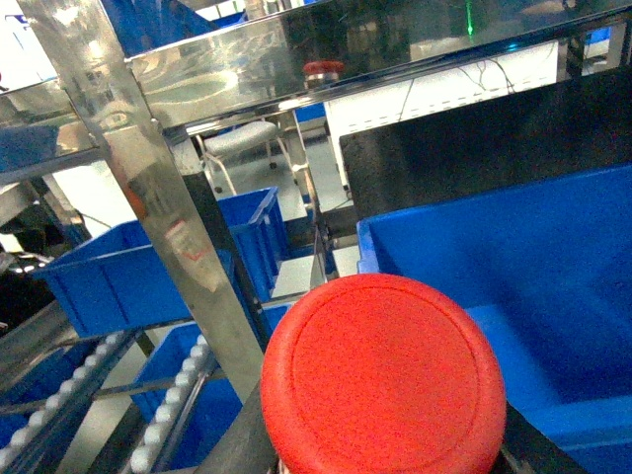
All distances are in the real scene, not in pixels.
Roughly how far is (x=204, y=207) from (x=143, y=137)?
2.16 inches

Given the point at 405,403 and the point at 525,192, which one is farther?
the point at 525,192

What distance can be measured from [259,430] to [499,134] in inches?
19.91

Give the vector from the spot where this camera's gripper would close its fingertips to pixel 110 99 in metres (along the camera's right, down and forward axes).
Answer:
(-0.117, -0.095, 0.101)

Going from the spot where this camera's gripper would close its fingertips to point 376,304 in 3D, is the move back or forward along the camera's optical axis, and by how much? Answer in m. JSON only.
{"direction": "back", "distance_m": 0.031}

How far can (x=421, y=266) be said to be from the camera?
54.3cm

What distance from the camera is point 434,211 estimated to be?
0.509m

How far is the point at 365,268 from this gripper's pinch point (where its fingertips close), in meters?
0.306

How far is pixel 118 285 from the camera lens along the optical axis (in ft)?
2.568

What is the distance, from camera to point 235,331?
28.7cm

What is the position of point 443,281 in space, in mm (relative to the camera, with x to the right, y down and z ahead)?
(164, 53, 554)

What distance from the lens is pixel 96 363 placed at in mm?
739

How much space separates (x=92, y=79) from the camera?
0.643 ft

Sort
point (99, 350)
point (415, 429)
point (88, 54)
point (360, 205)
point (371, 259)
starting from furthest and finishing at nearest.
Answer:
point (99, 350), point (360, 205), point (371, 259), point (88, 54), point (415, 429)

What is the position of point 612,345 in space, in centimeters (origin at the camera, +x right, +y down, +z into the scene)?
(33.7, 11.9, 46.8)

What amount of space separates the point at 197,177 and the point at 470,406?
0.719 feet

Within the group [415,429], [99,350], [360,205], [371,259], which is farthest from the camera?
[99,350]

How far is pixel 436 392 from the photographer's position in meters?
0.063

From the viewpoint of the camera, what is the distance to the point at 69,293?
2.613ft

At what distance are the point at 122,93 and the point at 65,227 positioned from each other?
1037 mm

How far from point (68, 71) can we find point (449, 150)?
41.5 centimetres

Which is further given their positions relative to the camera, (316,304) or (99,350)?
(99,350)

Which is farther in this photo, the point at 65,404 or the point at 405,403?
the point at 65,404

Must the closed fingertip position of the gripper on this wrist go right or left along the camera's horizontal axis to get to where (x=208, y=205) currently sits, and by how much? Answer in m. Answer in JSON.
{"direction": "left", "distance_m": 0.083}

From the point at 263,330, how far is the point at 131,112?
7.34 inches

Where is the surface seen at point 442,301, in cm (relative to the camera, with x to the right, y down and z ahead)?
(2.1, 1.0, 7.0)

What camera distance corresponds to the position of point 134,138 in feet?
0.694
